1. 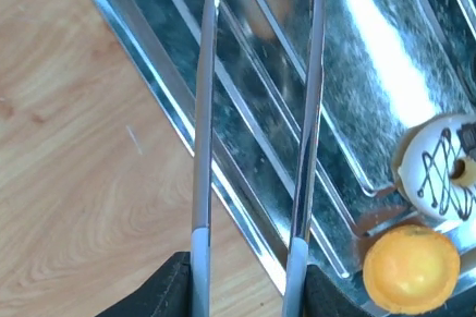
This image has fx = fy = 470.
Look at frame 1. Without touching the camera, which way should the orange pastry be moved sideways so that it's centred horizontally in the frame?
Left.
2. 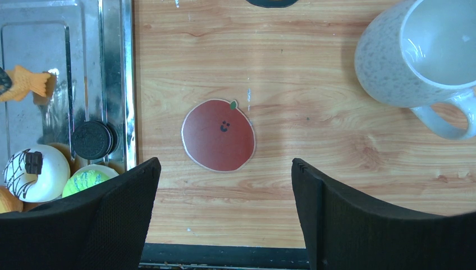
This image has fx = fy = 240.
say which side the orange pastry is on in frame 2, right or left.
Left.
